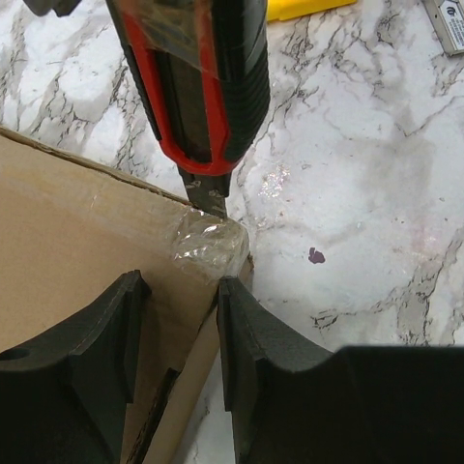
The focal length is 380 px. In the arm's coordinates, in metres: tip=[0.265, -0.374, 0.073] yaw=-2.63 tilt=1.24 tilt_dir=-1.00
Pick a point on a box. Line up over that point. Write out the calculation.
Box: at (11, 231)
Going straight down, the gripper lands at: (180, 284)
Offset right in the image ≈ -0.076 m
Offset up in the image ≈ 0.026 m
Image right, in the arm's axes = (cos(yaw), sin(yaw)) = (cos(-2.63), sin(-2.63)) = (-0.872, -0.490)
Image up, in the arm's axes = (-sin(yaw), cos(yaw)) = (0.490, -0.872)
Move = offset right × image right + offset up × image up = -0.076 × (-0.872, -0.490) + 0.026 × (0.490, -0.872) = (0.079, 0.015) m
Goal = tip + move = (0.265, -0.374) + (0.079, 0.015) = (0.344, -0.359) m
Length of the move = √(0.079² + 0.015²) = 0.080 m
Lined up before moving (within 0.02 m)? 0.080 ≥ 0.02, so no
